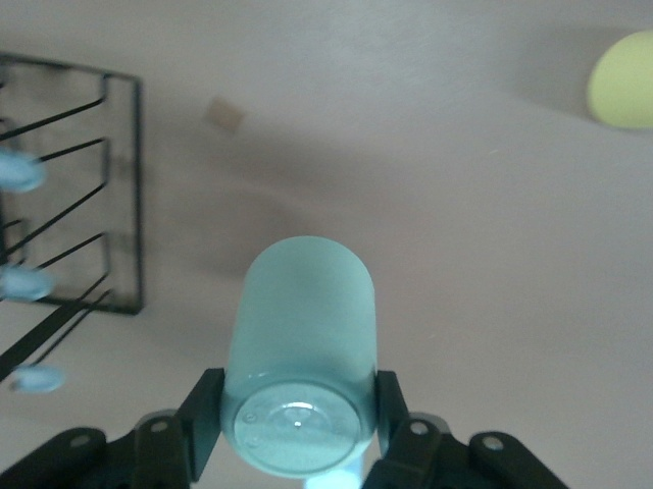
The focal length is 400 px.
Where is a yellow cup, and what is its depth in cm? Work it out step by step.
Position in the image: (619, 87)
Opposite edges: (619, 41), (619, 126)
Size in pixels = 126 - 41 = 85 px
Actual size ≈ 6.7 cm
Depth = focal length × actual size / size in pixels = 400 × 6.7 / 85 = 31.5 cm
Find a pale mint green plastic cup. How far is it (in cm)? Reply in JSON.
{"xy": [298, 413], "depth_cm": 13.2}
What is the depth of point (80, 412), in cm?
45.9
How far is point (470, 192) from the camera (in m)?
0.37
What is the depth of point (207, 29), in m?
0.31
